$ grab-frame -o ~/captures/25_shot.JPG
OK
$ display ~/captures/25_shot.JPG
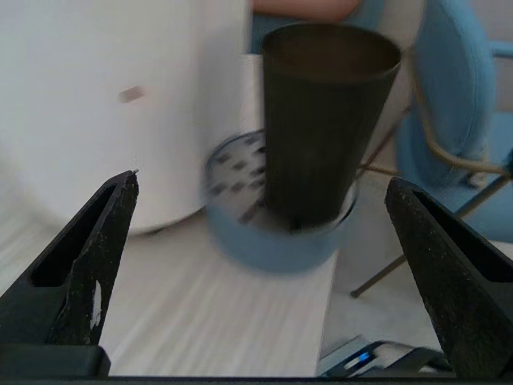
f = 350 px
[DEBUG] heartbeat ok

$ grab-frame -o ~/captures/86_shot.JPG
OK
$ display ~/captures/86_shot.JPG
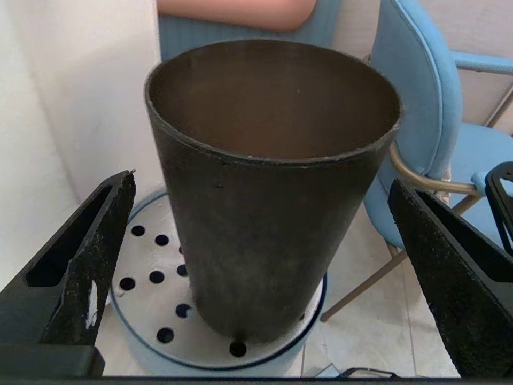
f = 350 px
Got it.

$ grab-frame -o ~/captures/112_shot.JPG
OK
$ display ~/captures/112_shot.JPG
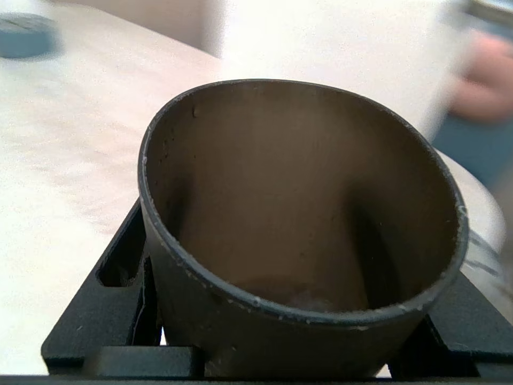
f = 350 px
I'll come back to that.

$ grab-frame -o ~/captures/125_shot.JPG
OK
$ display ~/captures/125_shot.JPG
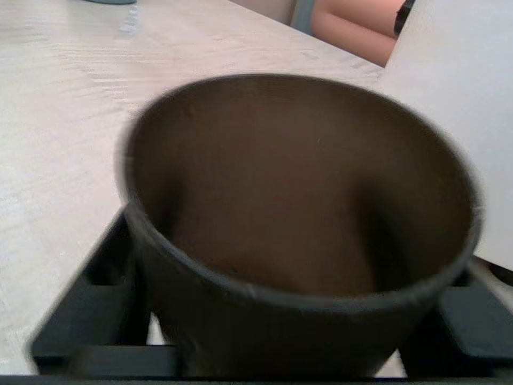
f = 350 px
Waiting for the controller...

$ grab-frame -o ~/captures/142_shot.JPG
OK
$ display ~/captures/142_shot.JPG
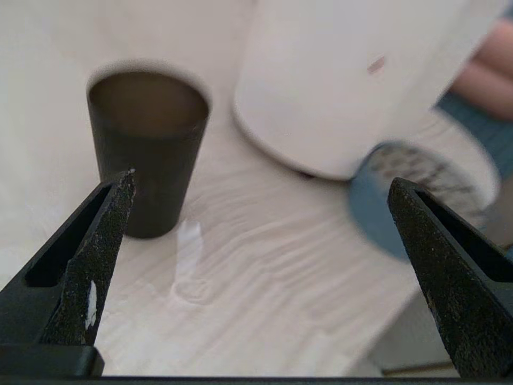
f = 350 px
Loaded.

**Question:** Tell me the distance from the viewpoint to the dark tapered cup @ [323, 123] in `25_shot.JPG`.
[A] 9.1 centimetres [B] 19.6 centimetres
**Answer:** B

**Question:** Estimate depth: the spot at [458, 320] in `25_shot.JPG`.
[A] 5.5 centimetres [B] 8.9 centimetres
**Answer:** B

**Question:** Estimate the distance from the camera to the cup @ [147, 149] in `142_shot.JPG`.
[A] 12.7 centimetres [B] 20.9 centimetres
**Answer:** B

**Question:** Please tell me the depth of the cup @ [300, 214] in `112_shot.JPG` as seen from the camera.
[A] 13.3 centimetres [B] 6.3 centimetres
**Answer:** A

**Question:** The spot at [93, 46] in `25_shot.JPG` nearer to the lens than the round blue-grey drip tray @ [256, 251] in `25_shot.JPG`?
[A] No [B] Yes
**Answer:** B

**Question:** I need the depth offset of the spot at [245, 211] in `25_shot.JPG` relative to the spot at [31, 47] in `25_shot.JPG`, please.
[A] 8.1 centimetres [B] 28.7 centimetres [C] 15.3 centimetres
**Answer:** A

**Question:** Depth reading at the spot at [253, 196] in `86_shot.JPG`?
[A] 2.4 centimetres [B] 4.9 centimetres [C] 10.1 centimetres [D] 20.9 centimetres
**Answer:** C

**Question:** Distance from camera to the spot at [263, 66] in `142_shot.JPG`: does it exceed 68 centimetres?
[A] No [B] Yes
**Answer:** A

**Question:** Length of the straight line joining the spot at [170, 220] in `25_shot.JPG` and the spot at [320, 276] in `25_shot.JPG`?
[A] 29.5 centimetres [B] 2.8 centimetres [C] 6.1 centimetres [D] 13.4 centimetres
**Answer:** D

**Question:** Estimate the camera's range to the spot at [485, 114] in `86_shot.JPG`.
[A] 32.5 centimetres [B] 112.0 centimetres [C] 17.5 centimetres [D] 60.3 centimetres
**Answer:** B

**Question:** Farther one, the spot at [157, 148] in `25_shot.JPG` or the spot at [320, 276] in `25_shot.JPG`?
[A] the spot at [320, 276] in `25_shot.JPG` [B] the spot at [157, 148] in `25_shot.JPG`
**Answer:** A

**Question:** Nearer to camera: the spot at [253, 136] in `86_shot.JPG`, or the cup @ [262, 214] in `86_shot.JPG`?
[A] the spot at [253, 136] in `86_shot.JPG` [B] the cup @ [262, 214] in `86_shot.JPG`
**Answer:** B

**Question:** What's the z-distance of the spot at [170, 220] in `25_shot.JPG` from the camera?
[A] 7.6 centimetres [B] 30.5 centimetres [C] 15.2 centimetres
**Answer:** B

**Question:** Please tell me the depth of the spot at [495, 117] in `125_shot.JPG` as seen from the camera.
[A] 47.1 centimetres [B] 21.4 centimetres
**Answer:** B

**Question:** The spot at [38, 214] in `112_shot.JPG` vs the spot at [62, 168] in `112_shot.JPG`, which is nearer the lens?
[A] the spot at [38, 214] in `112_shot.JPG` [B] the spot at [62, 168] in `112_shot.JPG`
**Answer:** A

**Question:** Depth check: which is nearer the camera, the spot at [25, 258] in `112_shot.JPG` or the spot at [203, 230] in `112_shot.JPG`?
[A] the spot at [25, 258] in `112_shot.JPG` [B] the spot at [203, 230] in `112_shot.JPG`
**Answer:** B

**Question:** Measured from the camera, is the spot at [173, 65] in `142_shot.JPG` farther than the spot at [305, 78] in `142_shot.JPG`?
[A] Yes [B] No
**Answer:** A

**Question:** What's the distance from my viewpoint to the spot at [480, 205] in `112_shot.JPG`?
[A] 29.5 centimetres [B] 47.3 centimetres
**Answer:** B

